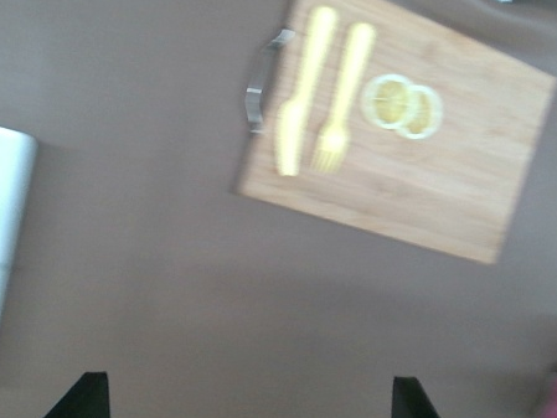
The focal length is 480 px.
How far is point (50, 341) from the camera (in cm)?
48.2
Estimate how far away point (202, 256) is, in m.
0.511
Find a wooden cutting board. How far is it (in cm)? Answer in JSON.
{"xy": [442, 191], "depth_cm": 56.6}
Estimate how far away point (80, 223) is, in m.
0.472
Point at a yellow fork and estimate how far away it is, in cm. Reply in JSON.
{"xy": [334, 135], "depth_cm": 51.3}
